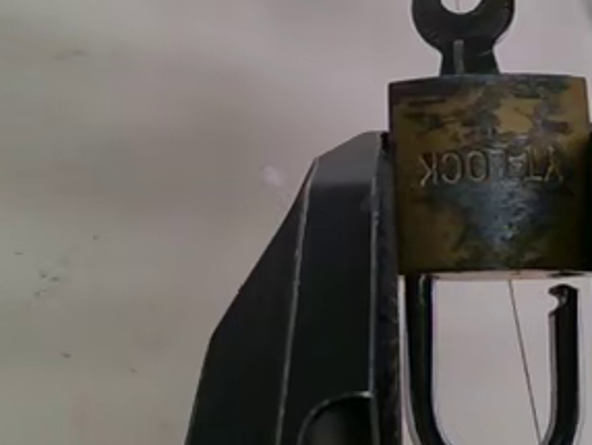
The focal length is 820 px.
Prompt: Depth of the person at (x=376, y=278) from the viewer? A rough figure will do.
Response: no person in view

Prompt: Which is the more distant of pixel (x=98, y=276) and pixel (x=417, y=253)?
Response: pixel (x=98, y=276)

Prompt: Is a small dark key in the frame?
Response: yes

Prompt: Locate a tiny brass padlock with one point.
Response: (x=485, y=176)

